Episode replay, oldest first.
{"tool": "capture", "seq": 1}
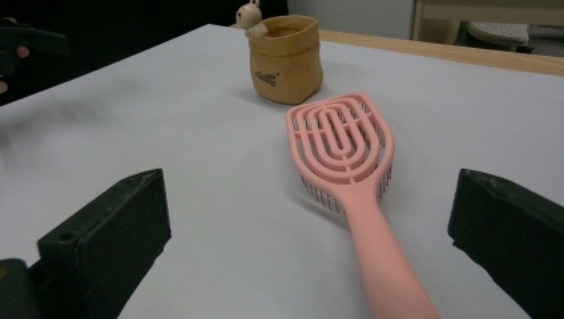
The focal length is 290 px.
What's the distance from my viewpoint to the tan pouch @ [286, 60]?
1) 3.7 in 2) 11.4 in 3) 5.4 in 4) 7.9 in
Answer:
2)
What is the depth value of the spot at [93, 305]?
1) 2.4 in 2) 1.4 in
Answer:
1)
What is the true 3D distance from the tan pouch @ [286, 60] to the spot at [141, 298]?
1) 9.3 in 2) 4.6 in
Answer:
1)
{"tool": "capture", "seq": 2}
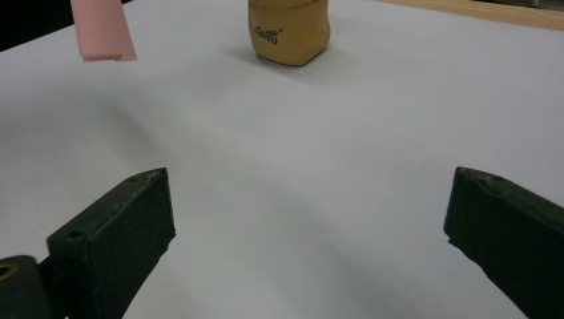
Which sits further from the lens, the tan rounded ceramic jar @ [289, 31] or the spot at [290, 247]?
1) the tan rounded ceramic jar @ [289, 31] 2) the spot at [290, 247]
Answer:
1)
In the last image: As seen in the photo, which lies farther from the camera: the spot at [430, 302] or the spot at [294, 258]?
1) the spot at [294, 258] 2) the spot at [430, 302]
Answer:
1)
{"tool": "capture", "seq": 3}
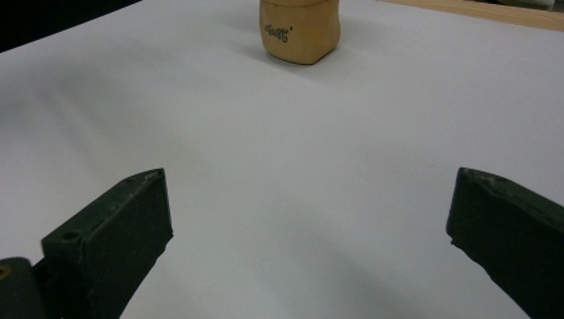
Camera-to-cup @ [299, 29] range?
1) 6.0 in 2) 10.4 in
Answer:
2)
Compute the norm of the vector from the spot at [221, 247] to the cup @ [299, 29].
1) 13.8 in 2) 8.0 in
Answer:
2)
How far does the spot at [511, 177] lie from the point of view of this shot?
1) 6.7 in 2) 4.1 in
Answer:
1)
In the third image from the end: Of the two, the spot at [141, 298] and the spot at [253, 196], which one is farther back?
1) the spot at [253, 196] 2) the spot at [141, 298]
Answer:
1)
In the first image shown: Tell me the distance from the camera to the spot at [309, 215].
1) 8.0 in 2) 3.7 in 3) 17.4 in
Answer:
1)
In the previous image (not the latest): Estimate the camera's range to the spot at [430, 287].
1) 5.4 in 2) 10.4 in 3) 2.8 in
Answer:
1)
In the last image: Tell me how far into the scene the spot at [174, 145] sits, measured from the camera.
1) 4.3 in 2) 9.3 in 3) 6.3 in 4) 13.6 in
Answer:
2)
